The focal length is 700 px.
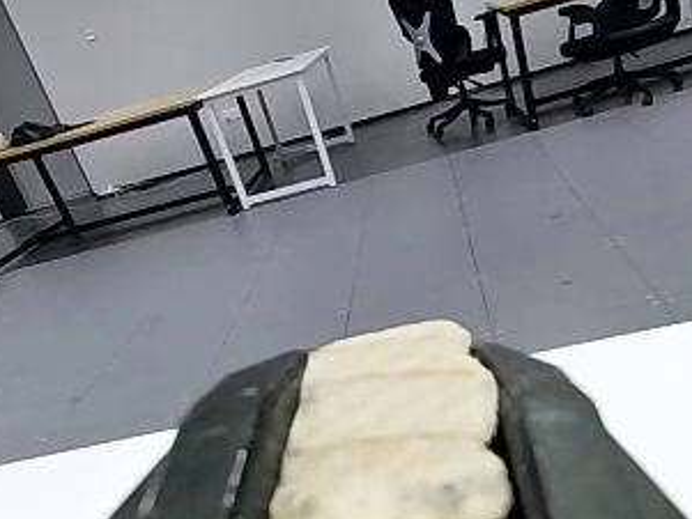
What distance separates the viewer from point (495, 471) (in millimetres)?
64

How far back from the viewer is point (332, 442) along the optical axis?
0.070m

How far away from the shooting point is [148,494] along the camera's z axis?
6.8 centimetres

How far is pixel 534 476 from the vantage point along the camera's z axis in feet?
0.199

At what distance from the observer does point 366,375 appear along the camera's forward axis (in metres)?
0.083

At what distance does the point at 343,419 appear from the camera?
7.3 cm
